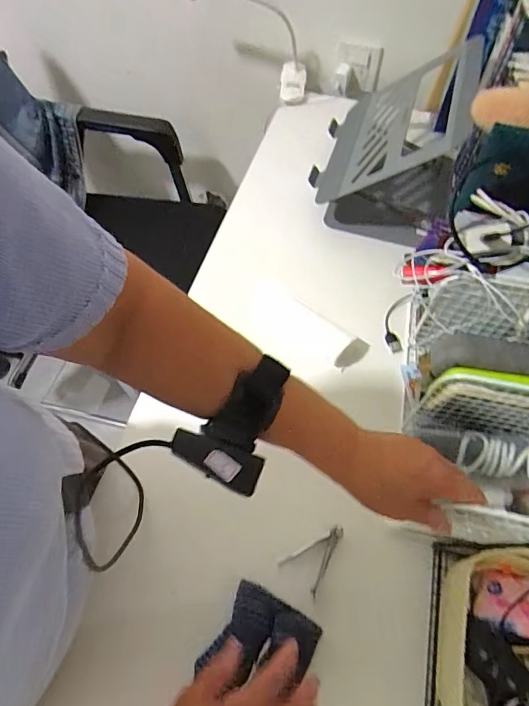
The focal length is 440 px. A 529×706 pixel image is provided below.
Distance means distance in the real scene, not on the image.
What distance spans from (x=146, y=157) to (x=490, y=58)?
937 millimetres

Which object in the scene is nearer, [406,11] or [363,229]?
[363,229]

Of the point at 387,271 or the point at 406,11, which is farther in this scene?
the point at 406,11

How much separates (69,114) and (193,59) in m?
0.33

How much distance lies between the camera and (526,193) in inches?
17.55

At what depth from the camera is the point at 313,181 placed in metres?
0.69

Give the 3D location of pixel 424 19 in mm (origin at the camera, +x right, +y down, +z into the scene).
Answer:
(337, -702, 924)

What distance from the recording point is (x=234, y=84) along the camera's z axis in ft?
3.39

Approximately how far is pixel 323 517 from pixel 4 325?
391mm

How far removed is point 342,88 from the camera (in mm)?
868

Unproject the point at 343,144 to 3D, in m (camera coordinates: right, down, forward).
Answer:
(0.125, -0.331, 0.695)

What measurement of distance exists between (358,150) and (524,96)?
0.24 meters

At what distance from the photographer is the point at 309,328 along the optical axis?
570 millimetres

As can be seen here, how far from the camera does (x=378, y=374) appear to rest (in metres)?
0.57

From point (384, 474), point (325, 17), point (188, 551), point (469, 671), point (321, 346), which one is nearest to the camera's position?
point (384, 474)

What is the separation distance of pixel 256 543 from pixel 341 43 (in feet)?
3.21

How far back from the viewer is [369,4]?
33.37 inches

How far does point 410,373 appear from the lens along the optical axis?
56.3 cm

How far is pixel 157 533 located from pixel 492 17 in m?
0.85

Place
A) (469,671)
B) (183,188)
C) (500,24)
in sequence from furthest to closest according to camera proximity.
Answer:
(183,188) > (500,24) > (469,671)

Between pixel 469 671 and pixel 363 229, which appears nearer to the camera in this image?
pixel 469 671

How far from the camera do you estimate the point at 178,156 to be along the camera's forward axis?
109.5cm

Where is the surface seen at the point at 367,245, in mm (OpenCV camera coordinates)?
(169, -175, 715)
